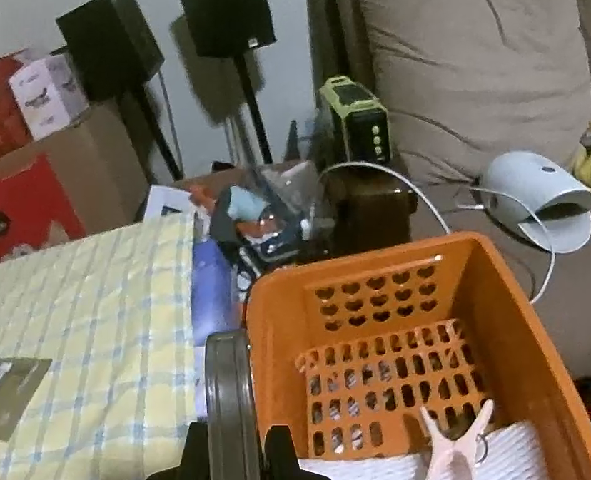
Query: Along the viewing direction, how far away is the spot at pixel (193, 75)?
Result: The spot at pixel (193, 75) has a depth from the camera of 1.12 metres.
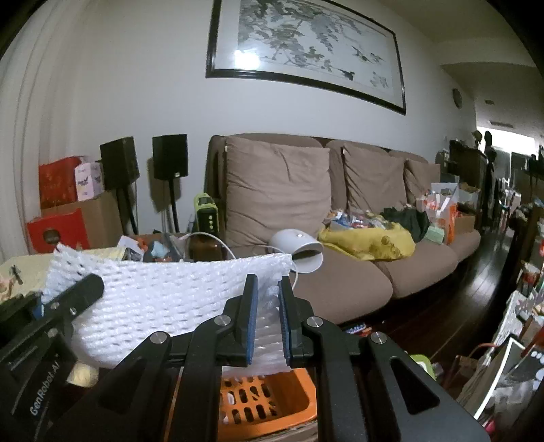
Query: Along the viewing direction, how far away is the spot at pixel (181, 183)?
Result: The spot at pixel (181, 183) has a depth from the camera of 1.11 metres.
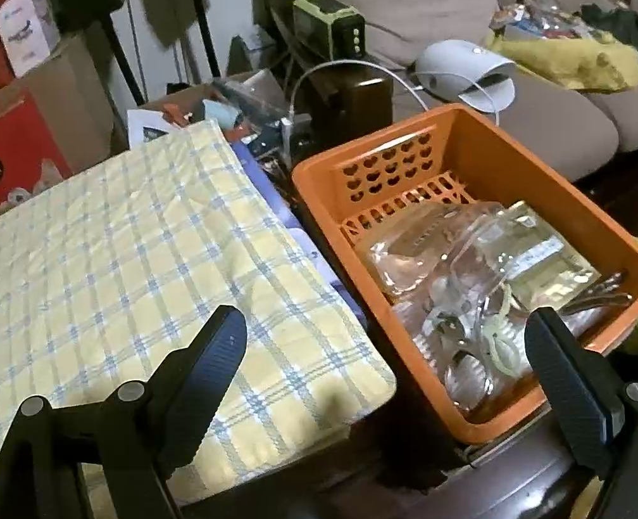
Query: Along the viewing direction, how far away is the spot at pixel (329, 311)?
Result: The spot at pixel (329, 311) has a depth from the camera of 0.27 metres.
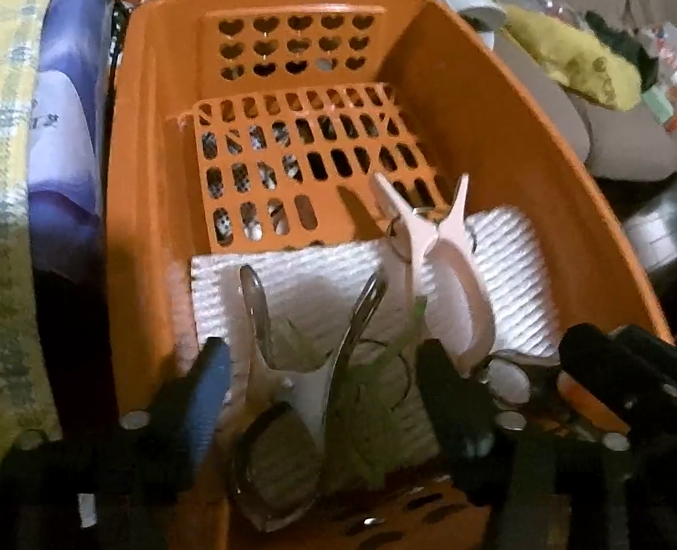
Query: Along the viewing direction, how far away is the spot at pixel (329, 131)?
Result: The spot at pixel (329, 131) has a depth from the camera of 0.26 metres.
